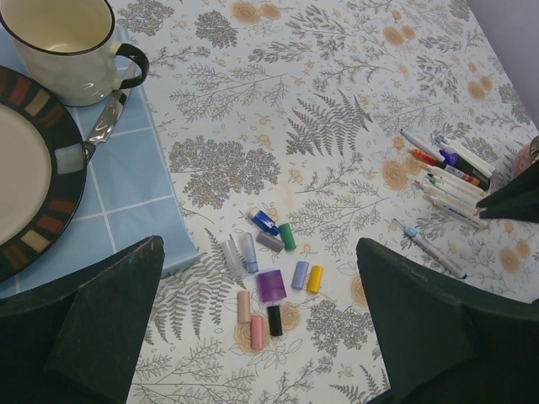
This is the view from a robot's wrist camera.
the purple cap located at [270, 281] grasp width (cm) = 2.5
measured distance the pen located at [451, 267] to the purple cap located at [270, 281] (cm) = 26.7
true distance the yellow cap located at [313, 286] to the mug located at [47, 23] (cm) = 37.9
